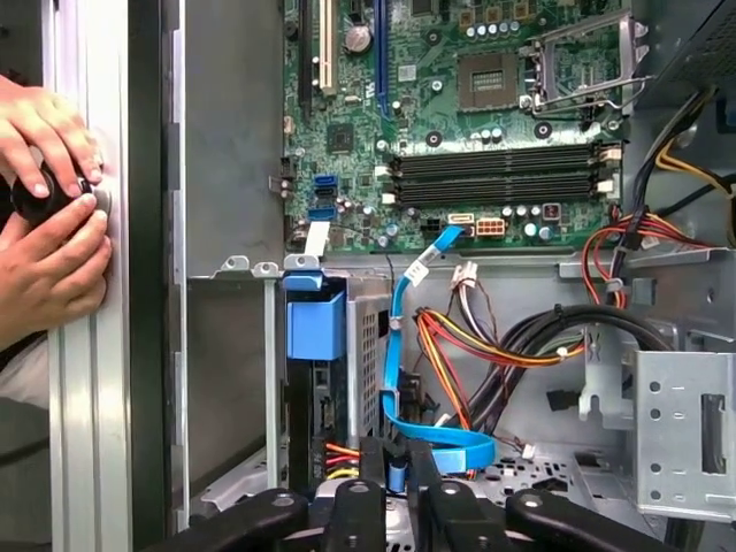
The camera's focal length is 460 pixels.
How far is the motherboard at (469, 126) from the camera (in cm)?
32.7
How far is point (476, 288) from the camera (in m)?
0.330
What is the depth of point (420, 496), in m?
0.113
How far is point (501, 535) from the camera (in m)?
0.087
